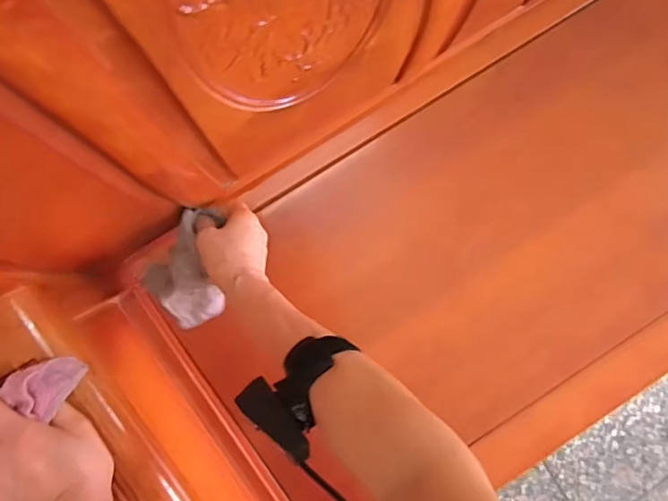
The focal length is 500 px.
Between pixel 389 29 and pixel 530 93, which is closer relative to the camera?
pixel 389 29

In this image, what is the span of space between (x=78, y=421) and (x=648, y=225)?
2.513ft

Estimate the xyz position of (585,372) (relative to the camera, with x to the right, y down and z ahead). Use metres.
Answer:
(0.380, 0.185, 0.760)

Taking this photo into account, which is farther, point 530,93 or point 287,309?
point 530,93

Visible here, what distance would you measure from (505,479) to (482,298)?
0.931ft

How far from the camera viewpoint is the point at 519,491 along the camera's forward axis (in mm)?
1266

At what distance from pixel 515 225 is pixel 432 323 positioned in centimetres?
18.7

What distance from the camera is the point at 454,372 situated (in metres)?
0.757

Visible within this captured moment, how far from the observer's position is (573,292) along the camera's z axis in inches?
29.14

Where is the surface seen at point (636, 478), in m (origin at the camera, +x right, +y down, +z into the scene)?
(0.785, 0.592, 1.306)

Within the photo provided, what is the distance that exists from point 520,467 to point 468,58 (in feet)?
2.015

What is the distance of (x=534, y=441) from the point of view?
77.1 centimetres

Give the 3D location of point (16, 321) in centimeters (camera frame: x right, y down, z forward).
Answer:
(-26.5, 5.9, 42.0)

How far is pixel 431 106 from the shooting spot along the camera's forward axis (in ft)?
2.295

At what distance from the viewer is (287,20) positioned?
0.322m

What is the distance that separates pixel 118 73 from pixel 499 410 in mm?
695

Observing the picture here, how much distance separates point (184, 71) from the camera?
0.303 meters

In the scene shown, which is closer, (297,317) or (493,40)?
(297,317)

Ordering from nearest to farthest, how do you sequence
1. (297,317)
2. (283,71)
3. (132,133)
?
1. (132,133)
2. (283,71)
3. (297,317)

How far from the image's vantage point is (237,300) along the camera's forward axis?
0.456 m

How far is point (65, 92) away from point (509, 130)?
1.942 feet

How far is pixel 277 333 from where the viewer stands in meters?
0.423

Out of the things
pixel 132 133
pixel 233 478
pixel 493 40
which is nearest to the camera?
pixel 132 133
